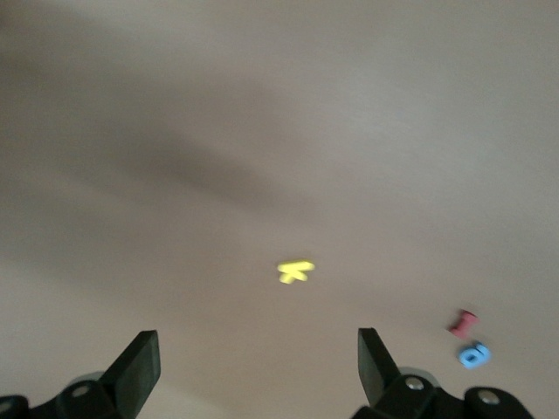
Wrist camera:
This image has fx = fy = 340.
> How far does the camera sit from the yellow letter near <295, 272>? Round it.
Close to 37 cm.
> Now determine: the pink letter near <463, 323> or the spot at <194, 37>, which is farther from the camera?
Farther: the pink letter near <463, 323>
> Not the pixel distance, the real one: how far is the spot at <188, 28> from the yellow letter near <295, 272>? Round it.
The distance is about 26 cm.
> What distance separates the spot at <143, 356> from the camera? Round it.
Looks like 13 cm.
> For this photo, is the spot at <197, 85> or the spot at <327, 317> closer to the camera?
Should be the spot at <197, 85>.
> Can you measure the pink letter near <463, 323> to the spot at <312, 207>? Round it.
Just about 23 cm.
